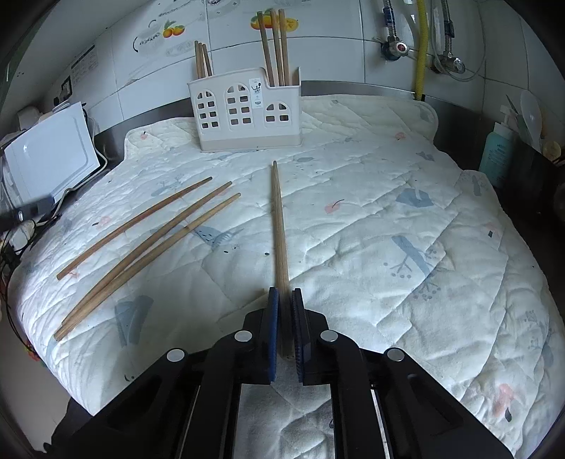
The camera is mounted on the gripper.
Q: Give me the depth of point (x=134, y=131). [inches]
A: Depth: 17.4 in.
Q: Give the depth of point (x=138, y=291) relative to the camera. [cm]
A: Around 14.0 cm.
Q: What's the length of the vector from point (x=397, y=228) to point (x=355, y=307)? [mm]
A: approx 88 mm
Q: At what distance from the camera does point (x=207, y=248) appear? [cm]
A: That's 17.0 cm.
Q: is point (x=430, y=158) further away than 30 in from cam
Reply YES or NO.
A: NO.
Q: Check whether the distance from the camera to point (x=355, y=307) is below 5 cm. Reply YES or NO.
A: NO.
